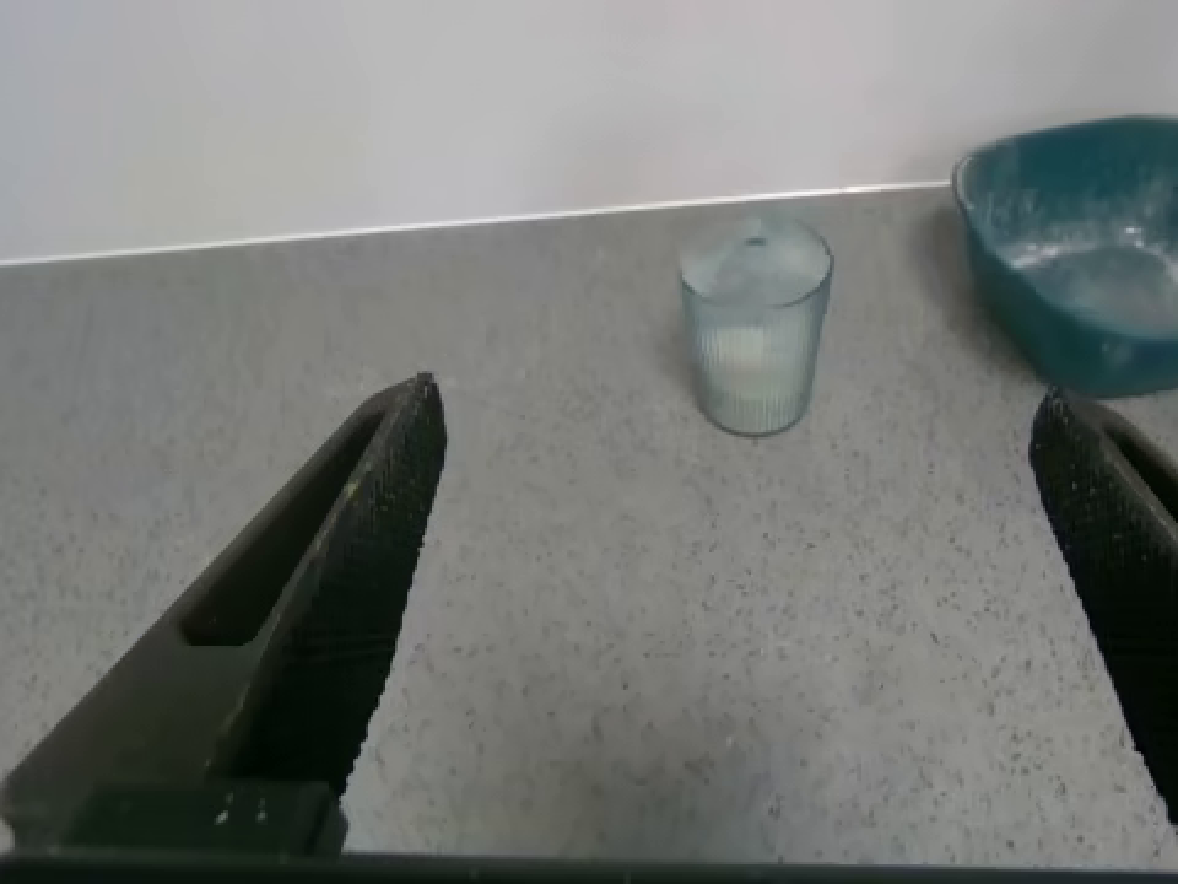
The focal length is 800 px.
**Question:** In the robot's view, is the cup seen at (x=754, y=325) narrower than 40 mm?
**Answer:** no

**Question:** Which side of the image would the teal dish seen at (x=1162, y=246) move toward on its way to the cup seen at (x=754, y=325), the left or the right?
**Answer:** left

